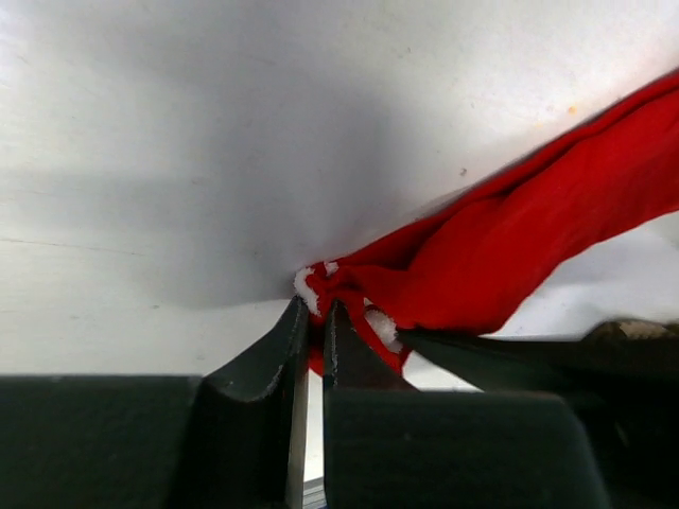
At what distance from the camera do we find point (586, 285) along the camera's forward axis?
0.265 meters

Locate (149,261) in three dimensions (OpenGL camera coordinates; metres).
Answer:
(-0.054, -0.001, -0.118)

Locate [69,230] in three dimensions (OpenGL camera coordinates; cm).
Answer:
(-6.7, 0.7, -10.2)

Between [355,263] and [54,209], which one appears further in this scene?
[355,263]

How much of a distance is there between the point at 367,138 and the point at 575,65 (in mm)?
72

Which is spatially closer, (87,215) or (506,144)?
(87,215)

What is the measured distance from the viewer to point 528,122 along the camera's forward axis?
13.8 cm

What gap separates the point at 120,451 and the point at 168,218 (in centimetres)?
8.9

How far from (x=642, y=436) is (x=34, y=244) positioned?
0.199 metres

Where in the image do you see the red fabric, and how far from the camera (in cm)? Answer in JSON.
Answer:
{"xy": [509, 244], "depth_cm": 16.7}

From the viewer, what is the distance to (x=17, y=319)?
0.377ft

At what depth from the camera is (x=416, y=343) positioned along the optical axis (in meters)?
0.182

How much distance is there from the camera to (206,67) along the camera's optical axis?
88 millimetres

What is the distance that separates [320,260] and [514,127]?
0.079 meters

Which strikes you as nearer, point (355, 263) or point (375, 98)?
point (375, 98)

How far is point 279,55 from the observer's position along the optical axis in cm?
9.2

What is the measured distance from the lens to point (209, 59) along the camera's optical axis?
8.7 centimetres

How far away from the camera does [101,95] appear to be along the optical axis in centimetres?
8.4
